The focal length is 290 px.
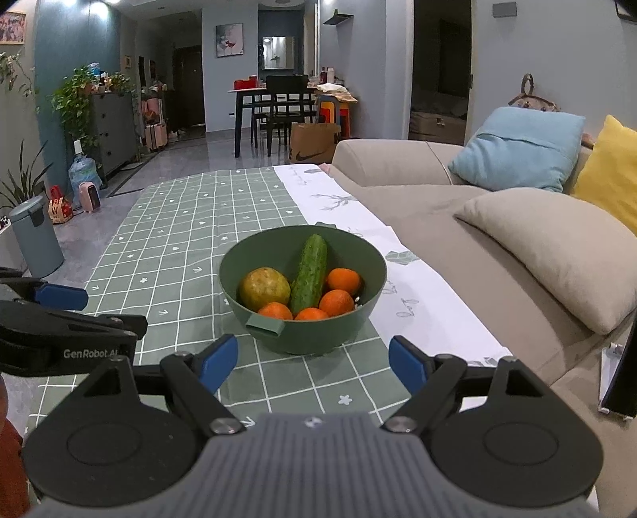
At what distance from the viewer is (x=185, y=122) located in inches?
188.57

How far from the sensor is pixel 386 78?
200.4 centimetres

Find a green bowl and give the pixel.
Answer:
(370, 259)

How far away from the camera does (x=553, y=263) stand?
36.9 cm

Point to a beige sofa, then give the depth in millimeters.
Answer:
(458, 222), 609 millimeters

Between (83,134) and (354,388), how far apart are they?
2997 mm

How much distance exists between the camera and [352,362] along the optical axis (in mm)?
320

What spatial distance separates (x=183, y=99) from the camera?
4.554 meters

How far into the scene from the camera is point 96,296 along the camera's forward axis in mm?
401

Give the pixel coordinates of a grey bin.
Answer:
(33,235)

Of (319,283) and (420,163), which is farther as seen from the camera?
(420,163)

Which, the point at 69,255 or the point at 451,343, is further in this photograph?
the point at 69,255

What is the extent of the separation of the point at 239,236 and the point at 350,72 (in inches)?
112.25

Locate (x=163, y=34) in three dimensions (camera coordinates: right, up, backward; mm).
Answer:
(-2826, 4416, -3774)

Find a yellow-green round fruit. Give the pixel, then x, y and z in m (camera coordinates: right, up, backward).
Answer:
(265,287), at (-0.056, -0.021, -0.345)

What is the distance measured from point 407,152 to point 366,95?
73.16 inches

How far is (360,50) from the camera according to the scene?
2.258 meters

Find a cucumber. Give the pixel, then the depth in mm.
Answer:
[309,272], 374 mm

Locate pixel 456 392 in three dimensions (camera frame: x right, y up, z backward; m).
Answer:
(0.043, -0.037, -0.077)

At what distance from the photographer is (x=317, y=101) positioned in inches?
104.09

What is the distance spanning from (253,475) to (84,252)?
1830 millimetres

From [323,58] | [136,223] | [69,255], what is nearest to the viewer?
[136,223]
